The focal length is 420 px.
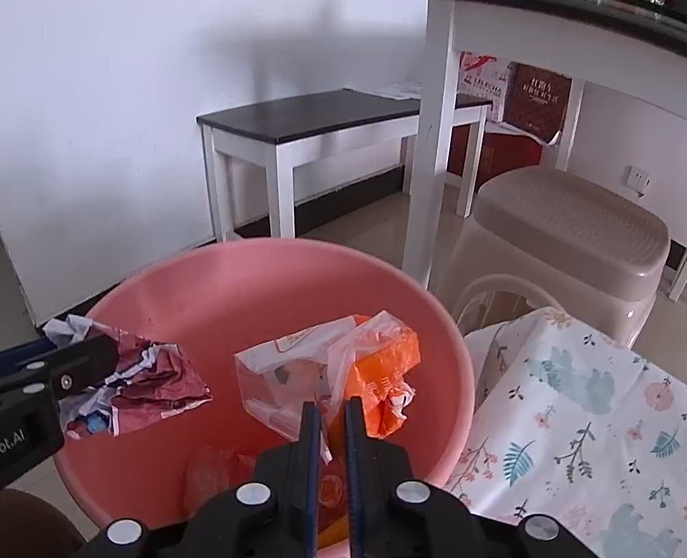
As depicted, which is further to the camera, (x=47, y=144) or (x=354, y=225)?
(x=354, y=225)

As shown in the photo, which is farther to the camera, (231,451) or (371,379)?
(231,451)

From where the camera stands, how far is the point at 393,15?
122.3 centimetres

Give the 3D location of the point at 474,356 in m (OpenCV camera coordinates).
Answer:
(0.108, 0.063, 0.327)

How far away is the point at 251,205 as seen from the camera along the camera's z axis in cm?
116.4

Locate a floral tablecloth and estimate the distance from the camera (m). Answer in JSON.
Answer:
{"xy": [600, 434], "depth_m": 0.204}

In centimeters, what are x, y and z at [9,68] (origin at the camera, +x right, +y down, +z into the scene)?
(-63.0, -42.1, 53.1)

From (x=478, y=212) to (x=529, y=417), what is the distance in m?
0.367

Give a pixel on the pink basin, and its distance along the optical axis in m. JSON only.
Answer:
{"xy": [437, 332], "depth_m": 0.230}

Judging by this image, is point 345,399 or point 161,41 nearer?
point 345,399

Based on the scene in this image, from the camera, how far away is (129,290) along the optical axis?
0.804ft

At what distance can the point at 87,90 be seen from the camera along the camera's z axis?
0.683 meters

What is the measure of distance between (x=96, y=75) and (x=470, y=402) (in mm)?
898

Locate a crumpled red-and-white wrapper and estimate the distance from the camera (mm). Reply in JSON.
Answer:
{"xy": [145, 387], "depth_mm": 174}

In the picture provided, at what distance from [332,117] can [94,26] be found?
1.853ft

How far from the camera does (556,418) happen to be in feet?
0.703

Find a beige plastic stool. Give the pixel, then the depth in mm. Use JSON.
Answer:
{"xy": [566, 224], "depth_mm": 465}

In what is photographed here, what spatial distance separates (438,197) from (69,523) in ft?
2.154

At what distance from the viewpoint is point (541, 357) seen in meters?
0.247

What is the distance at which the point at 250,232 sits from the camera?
119.4 cm

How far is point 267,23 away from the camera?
3.025 ft
